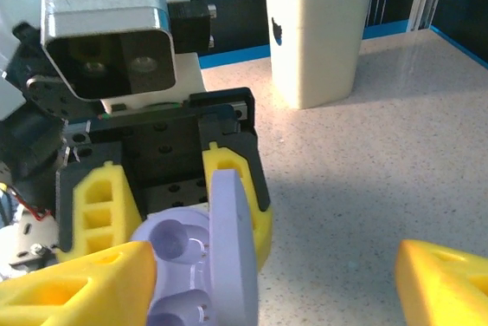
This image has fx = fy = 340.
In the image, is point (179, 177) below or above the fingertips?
above
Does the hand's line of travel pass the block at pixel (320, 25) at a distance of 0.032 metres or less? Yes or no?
no
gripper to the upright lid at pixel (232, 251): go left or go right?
left
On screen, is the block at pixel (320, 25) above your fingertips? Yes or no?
yes
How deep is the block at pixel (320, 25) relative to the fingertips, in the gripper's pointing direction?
425 millimetres
